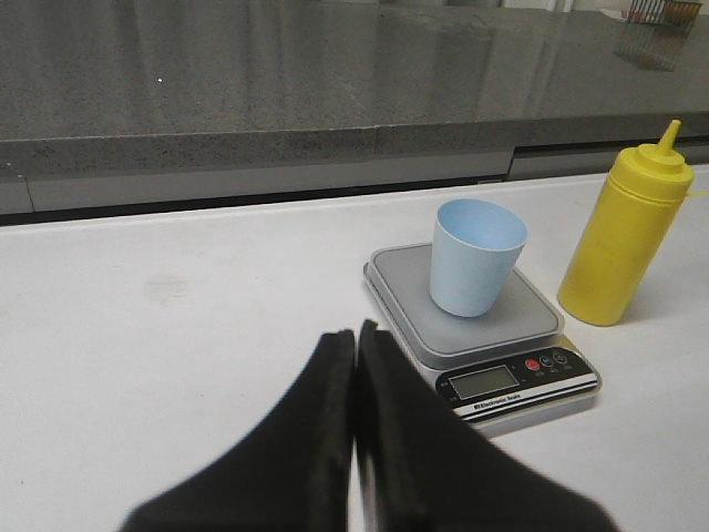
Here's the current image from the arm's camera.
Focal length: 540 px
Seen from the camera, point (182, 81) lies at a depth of 685 millimeters.
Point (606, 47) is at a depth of 1069 millimeters.
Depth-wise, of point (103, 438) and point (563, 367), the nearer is point (103, 438).
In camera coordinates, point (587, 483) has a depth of 394 millimeters.
